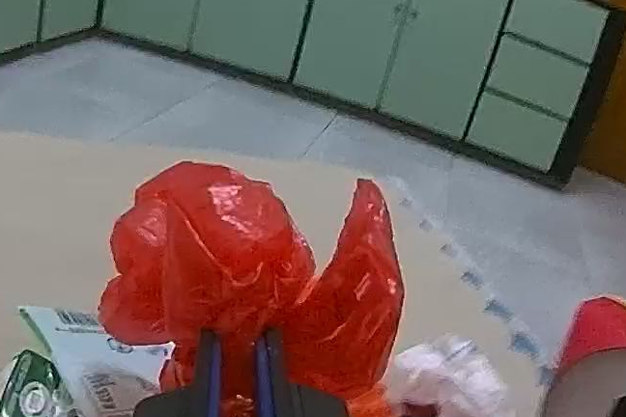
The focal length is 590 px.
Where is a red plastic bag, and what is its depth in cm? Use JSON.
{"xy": [207, 246], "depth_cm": 12.6}
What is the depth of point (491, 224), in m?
1.69
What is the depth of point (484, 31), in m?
1.97
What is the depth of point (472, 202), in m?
1.81
